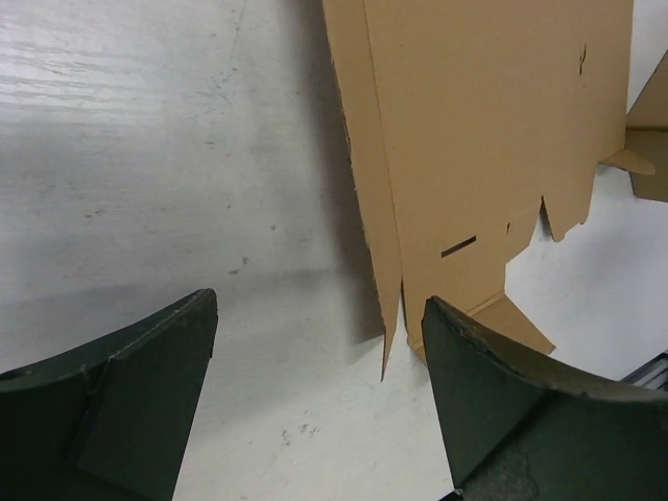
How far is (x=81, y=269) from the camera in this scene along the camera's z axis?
0.146 m

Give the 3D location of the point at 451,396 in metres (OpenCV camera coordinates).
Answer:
(0.032, 0.038, 0.109)

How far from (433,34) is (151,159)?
0.156 m

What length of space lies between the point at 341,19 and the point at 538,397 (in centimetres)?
15.7

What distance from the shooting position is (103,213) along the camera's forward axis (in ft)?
0.478

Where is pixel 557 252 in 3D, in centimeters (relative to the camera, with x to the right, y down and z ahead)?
(19.3, -0.3, 34.8)

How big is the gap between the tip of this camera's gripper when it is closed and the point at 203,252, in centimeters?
5.6

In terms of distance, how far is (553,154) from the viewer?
1.004 feet

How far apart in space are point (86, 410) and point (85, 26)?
0.401 feet

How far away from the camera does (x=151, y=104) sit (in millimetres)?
147

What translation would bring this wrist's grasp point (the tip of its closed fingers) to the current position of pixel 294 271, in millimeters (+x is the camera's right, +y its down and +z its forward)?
(-13, -9, 49)

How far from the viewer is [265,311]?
194 mm

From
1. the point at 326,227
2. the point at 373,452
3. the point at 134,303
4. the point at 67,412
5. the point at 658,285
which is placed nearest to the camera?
the point at 67,412

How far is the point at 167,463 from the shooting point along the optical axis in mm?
107

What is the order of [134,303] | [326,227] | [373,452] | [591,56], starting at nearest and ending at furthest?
[134,303] → [326,227] → [373,452] → [591,56]

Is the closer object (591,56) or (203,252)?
(203,252)

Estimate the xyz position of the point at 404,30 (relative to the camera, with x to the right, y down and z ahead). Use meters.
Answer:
(0.036, -0.110, 0.200)

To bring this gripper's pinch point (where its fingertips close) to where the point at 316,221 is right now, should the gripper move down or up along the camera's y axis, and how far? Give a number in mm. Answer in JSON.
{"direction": "up", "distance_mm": 33}

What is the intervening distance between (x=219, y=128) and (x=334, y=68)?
2.01 inches

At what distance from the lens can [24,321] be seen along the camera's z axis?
0.139m

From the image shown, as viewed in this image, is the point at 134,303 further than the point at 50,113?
Yes

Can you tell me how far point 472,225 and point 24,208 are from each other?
0.766ft

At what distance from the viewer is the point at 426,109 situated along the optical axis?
22.0cm

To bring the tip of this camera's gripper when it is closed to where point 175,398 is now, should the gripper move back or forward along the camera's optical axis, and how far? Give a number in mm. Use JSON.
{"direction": "back", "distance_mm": 38}

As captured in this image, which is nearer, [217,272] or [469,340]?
[469,340]

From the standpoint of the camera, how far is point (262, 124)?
17.2 cm

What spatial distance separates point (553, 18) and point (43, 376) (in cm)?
33.3
